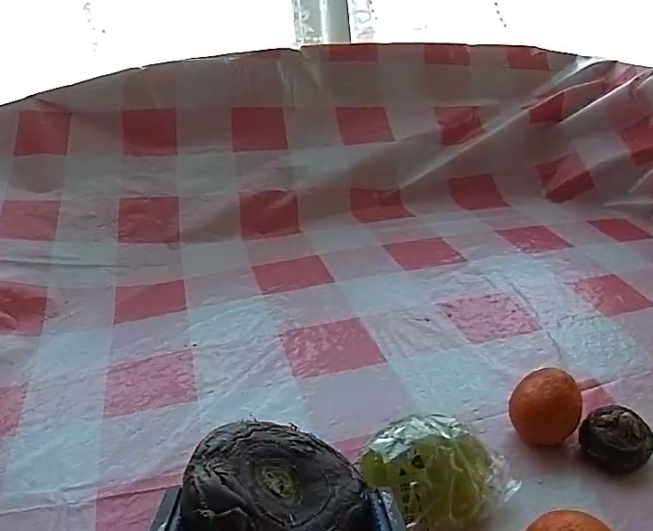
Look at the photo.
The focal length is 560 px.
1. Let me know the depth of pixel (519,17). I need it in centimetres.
about 70.9 centimetres
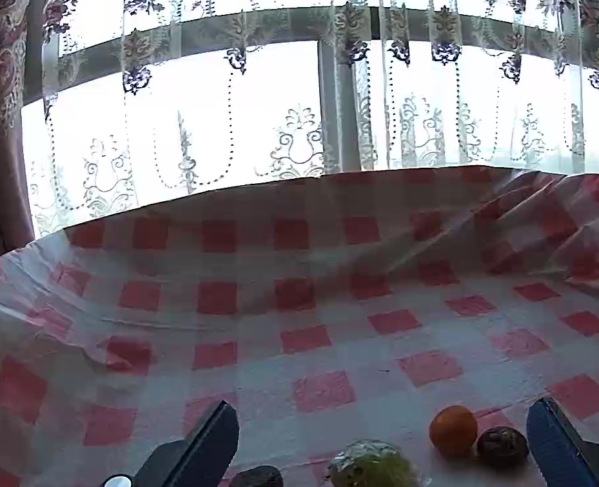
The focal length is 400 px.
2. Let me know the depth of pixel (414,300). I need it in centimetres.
about 53.2 centimetres
